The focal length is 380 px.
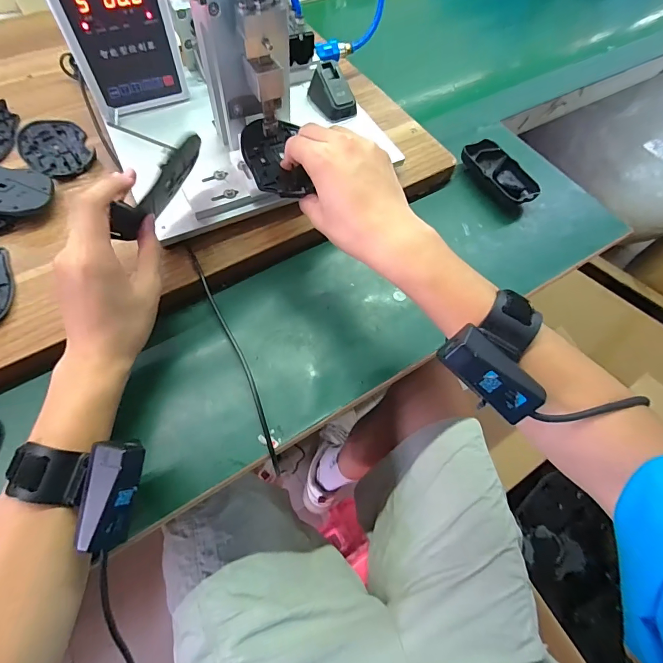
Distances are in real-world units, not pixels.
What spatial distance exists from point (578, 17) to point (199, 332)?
4.143ft

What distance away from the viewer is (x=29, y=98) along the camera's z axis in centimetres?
47.9

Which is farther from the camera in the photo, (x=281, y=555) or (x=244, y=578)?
(x=281, y=555)

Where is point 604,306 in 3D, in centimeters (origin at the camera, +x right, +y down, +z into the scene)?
(72.0, -6.9, 102.8)

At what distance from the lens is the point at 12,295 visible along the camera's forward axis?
36.0cm

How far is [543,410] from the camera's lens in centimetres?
27.7

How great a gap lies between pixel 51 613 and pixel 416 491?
15.59 inches

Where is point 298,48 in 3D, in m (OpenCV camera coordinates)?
(-0.043, -0.361, 0.470)

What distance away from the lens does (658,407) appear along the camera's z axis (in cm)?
90.2

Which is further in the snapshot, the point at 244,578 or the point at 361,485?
the point at 361,485

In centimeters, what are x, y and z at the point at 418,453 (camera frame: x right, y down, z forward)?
(11.8, 16.5, 53.3)

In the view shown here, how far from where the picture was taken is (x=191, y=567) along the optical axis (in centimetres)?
41.2

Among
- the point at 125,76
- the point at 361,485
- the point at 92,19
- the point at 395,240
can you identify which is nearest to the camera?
the point at 395,240

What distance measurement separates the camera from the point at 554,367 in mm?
283

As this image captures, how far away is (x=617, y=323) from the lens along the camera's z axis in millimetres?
1037

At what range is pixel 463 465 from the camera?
1.675 feet

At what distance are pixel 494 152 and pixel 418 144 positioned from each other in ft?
0.34

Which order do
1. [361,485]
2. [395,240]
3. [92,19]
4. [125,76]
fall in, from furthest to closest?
[361,485]
[125,76]
[92,19]
[395,240]

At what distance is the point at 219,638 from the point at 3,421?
0.29 m

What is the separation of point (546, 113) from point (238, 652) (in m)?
0.84

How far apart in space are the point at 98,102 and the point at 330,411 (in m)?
0.44

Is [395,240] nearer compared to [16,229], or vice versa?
[395,240]

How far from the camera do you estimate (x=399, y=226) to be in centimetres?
28.8
